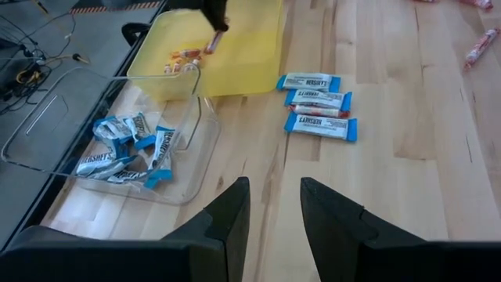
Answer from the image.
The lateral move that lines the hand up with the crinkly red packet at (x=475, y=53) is 29.5 cm to the right.
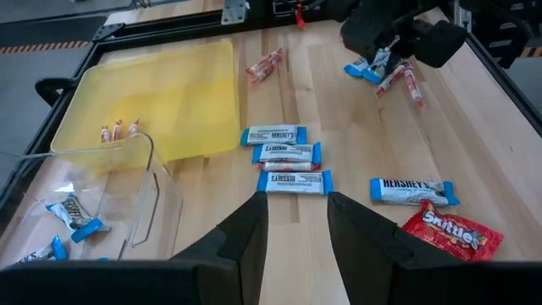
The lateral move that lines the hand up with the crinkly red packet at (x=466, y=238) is 18.7 cm to the right.
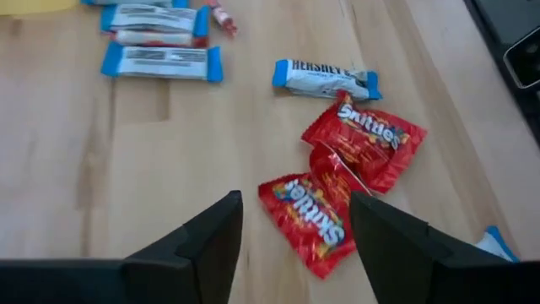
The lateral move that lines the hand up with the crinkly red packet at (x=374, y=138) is 6.9 cm to the right.
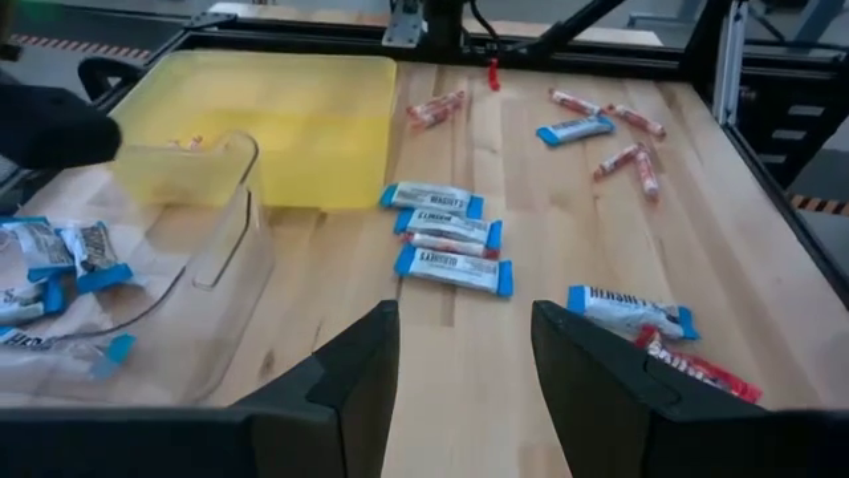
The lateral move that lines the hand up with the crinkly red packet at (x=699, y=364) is 17.8 cm to the right.
